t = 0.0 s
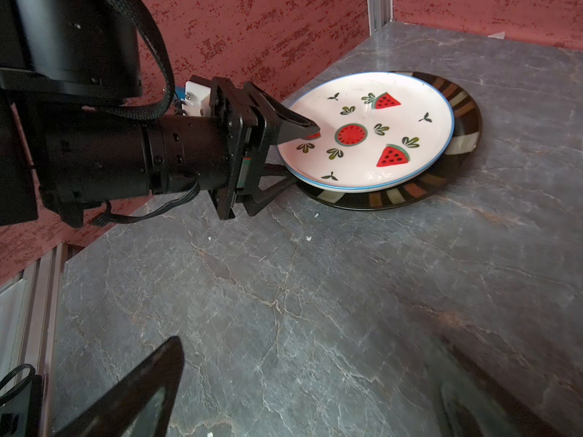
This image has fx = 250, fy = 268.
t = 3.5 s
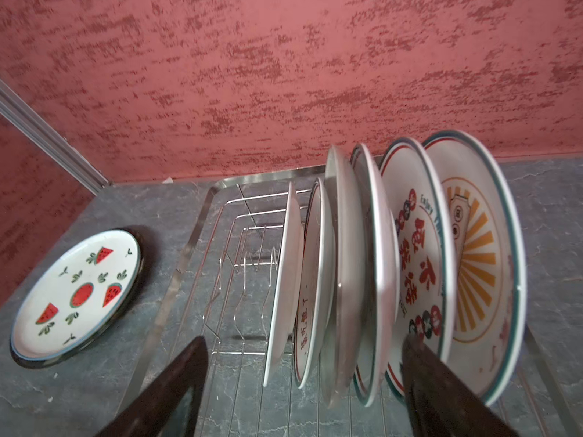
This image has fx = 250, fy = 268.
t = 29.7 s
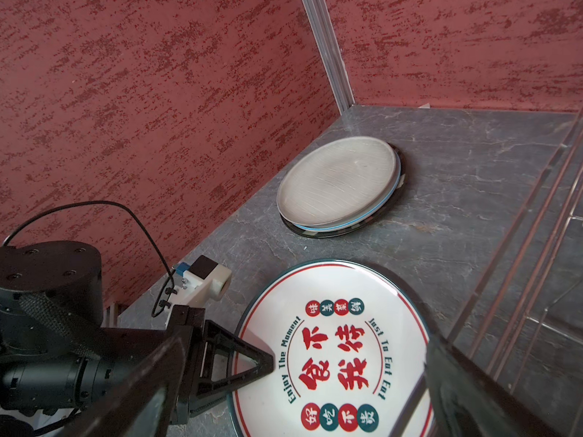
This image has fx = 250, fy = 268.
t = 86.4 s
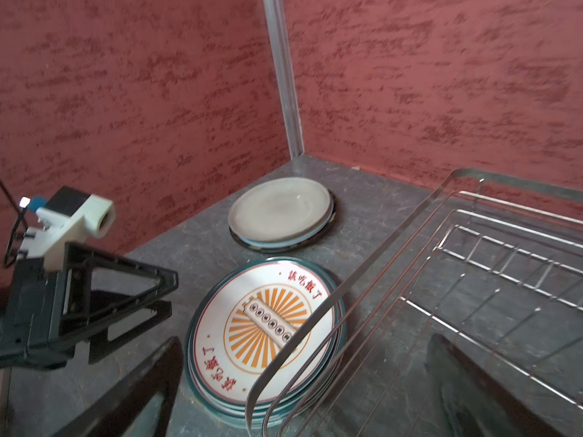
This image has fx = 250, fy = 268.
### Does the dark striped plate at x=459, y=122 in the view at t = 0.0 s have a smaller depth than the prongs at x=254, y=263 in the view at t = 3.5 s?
Yes

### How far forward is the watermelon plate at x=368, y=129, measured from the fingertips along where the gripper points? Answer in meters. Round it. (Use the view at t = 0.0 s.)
0.26

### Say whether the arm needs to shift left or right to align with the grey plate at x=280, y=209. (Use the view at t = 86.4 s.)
left

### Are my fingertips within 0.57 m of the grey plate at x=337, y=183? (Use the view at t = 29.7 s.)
Yes

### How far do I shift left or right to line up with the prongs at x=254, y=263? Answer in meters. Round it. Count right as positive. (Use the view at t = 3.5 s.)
-0.07

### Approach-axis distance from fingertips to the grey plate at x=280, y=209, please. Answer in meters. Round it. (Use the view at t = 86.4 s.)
0.40

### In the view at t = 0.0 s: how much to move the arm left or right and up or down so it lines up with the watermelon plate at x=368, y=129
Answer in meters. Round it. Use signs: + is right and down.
(0.09, -0.03)

